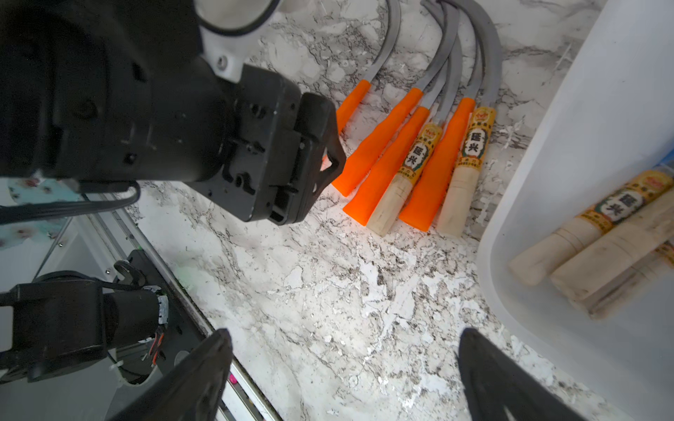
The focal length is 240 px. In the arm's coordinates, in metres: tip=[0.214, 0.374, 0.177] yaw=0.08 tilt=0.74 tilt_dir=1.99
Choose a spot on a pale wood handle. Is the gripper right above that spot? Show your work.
Pale wood handle: at (384, 215)
Spot straight below the gripper: (385, 297)
Error right in the image ≈ 0.005 m
Error up in the image ≈ 0.078 m
Image right, in the arm's axes = (cos(yaw), sin(yaw)) = (cos(0.08), sin(0.08)) = (0.997, 0.080)
Image up, in the arm's axes = (-sin(yaw), cos(yaw)) = (-0.080, 0.997)
Move = error right * image right + error up * image up = 0.005 * (0.997, 0.080) + 0.078 * (-0.080, 0.997) = (-0.001, 0.078) m
Target = tip + move = (0.214, 0.374) + (-0.001, 0.078) = (0.213, 0.452) m
Distance to move = sqrt((-0.001)^2 + 0.078^2) = 0.078 m
Lined up (within 0.02 m)? 0.078 >= 0.02, so no
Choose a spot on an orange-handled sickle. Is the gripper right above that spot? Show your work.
Orange-handled sickle: at (363, 156)
Spot straight below the gripper: (385, 297)
Error right in the image ≈ -0.017 m
Error up in the image ≈ 0.146 m
Image right, in the arm's axes = (cos(yaw), sin(yaw)) = (cos(0.08), sin(0.08)) = (0.997, 0.080)
Image up, in the arm's axes = (-sin(yaw), cos(yaw)) = (-0.080, 0.997)
Move = error right * image right + error up * image up = -0.017 * (0.997, 0.080) + 0.146 * (-0.080, 0.997) = (-0.029, 0.144) m
Target = tip + move = (0.214, 0.374) + (-0.029, 0.144) = (0.185, 0.518) m
Distance to move = sqrt((-0.029)^2 + 0.144^2) = 0.147 m
Lined up (within 0.02 m)? 0.147 >= 0.02, so no
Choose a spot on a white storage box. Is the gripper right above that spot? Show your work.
White storage box: at (605, 133)
Spot straight below the gripper: (385, 297)
Error right in the image ≈ 0.207 m
Error up in the image ≈ 0.143 m
Image right, in the arm's axes = (cos(yaw), sin(yaw)) = (cos(0.08), sin(0.08)) = (0.997, 0.080)
Image up, in the arm's axes = (-sin(yaw), cos(yaw)) = (-0.080, 0.997)
Move = error right * image right + error up * image up = 0.207 * (0.997, 0.080) + 0.143 * (-0.080, 0.997) = (0.195, 0.159) m
Target = tip + move = (0.214, 0.374) + (0.195, 0.159) = (0.409, 0.533) m
Distance to move = sqrt(0.195^2 + 0.159^2) = 0.252 m
Lined up (within 0.02 m)? 0.252 >= 0.02, so no
